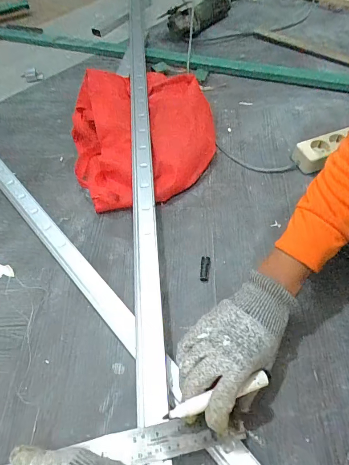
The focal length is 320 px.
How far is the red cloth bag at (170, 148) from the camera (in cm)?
70.0
